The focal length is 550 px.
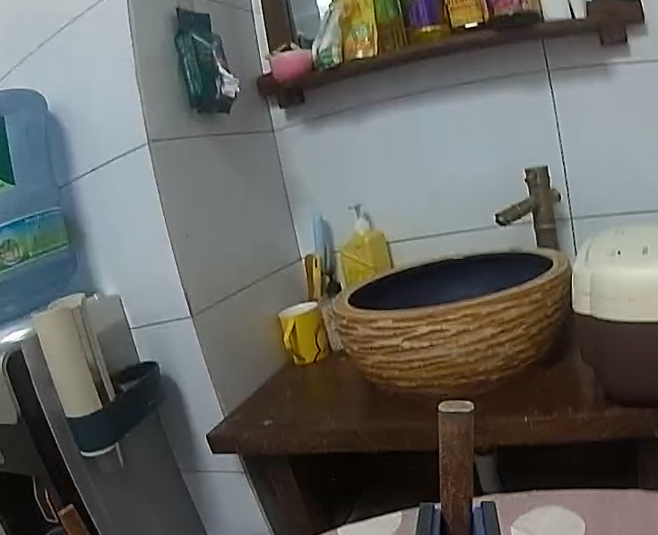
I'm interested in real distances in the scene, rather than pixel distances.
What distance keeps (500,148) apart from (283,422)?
650 mm

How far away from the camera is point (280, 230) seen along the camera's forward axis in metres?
1.188

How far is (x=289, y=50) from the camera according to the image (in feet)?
3.516

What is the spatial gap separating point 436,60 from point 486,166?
0.241 m

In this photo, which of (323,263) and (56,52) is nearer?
(56,52)

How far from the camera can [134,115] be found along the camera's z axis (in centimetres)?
86.3

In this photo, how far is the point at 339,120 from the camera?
1152 millimetres

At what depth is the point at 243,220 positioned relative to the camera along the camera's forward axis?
1.075 meters

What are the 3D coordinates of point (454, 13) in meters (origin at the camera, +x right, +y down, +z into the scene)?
(0.201, -0.477, 0.926)

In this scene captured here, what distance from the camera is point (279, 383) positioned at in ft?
3.316

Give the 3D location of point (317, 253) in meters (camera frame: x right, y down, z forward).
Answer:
(-0.024, -0.031, 1.188)

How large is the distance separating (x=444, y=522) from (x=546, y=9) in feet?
3.201

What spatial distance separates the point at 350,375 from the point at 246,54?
0.726 metres

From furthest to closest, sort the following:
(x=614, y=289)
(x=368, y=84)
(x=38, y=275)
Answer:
(x=368, y=84) → (x=38, y=275) → (x=614, y=289)

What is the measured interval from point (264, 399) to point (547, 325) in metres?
0.508

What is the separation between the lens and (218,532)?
1033 mm

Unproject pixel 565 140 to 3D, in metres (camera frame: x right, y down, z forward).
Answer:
(0.434, -0.259, 0.971)

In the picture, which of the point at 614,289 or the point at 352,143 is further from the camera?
the point at 352,143

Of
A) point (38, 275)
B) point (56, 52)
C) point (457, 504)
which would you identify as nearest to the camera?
point (457, 504)

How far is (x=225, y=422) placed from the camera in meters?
0.903

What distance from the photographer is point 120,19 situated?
0.837 metres

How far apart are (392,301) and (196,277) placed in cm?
34.5

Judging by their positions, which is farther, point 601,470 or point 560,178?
point 560,178
